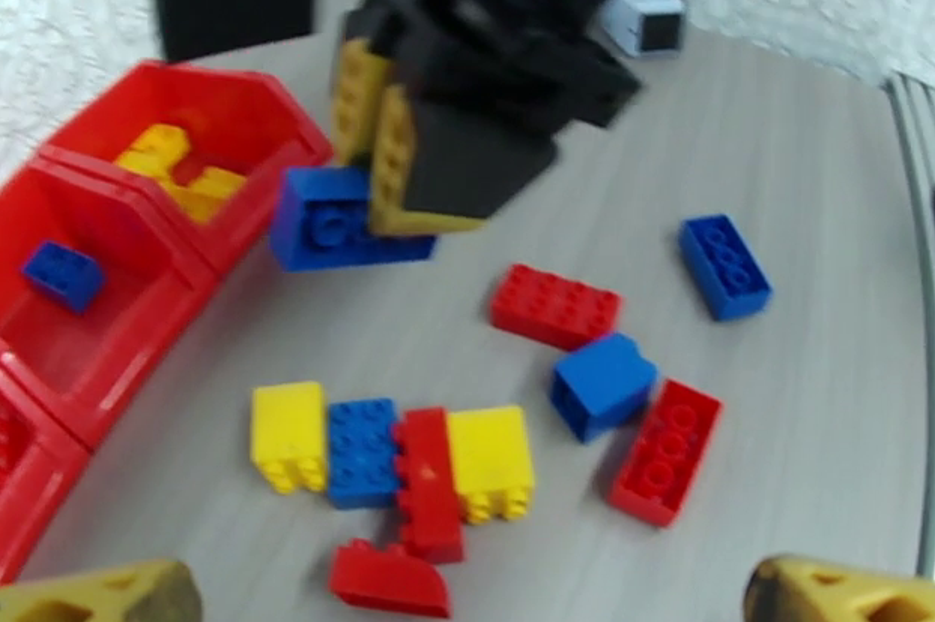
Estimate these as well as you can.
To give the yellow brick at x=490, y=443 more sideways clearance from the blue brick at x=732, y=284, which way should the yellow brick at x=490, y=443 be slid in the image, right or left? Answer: Left
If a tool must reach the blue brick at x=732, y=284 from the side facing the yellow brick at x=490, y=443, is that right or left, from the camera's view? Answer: Left
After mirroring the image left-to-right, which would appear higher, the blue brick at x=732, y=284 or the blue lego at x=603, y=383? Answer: The blue brick
